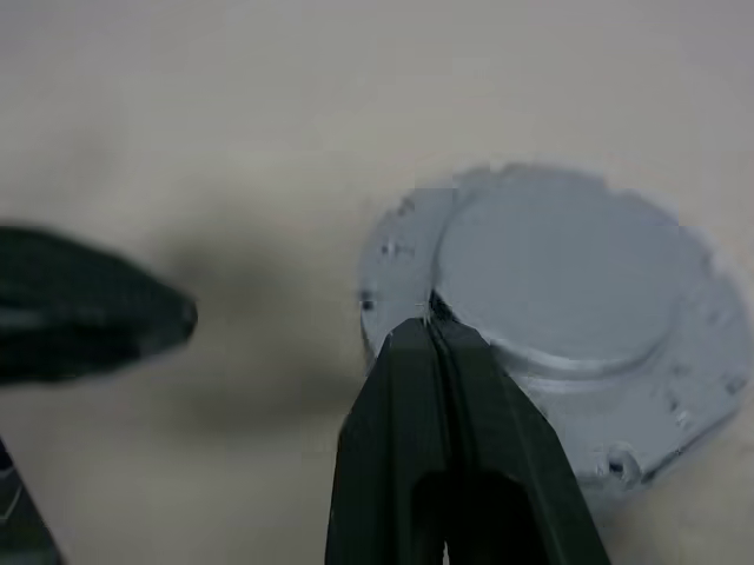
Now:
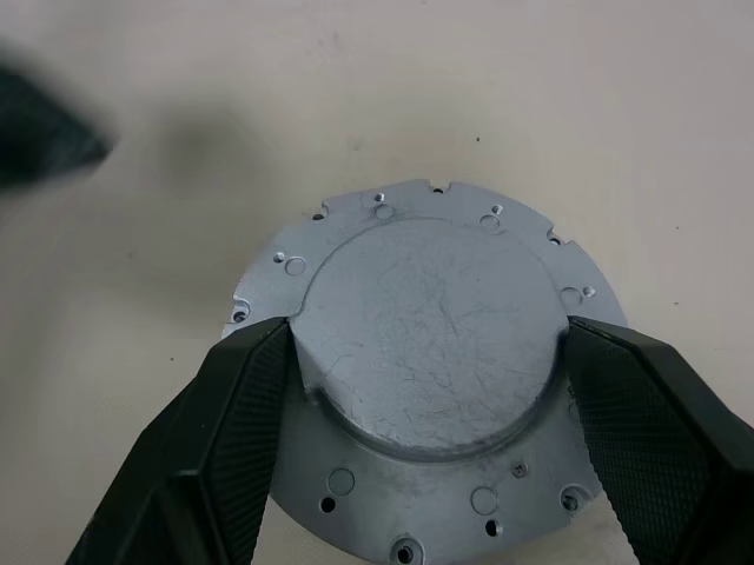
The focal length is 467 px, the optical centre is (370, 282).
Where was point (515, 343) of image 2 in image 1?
[646, 282]
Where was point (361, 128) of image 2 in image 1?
[384, 193]
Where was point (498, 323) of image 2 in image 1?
[623, 271]
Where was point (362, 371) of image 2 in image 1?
[536, 338]
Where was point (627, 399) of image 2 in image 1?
on the gripper
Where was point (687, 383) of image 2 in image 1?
on the gripper
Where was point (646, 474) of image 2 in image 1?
on the gripper
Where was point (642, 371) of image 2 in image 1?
on the gripper
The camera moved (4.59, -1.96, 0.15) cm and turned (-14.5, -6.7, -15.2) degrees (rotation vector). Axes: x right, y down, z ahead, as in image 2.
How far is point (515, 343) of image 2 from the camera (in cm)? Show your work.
Match in image 1: (646, 282)
Lens distortion: small
Without the rotation = (646, 282) rotated by (14.5, 6.7, 15.2) degrees = (735, 246)
Disparity in x = 735 - 515 = 220 px
Pixels from centre = 735 - 370 = 365 px
Depth = (focal length * move right - pixels from centre * move ahead) / disparity = (467 * 4.59 - 365 * 0.15) / 220 = (2143.53 - 54.75) / 220 = 2088.78 / 220 = 9.5 cm
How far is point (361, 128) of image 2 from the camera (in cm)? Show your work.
Match in image 1: (384, 193)
Lens distortion: small
Without the rotation = (384, 193) rotated by (14.5, 6.7, 15.2) degrees = (484, 76)
Disparity in x = 484 - 361 = 123 px
Pixels from centre = 484 - 370 = 114 px
Depth = (focal length * move right - pixels from centre * move ahead) / disparity = (467 * 4.59 - 114 * 0.15) / 123 = (2143.53 - 17.1) / 123 = 2126.43 / 123 = 17.3 cm
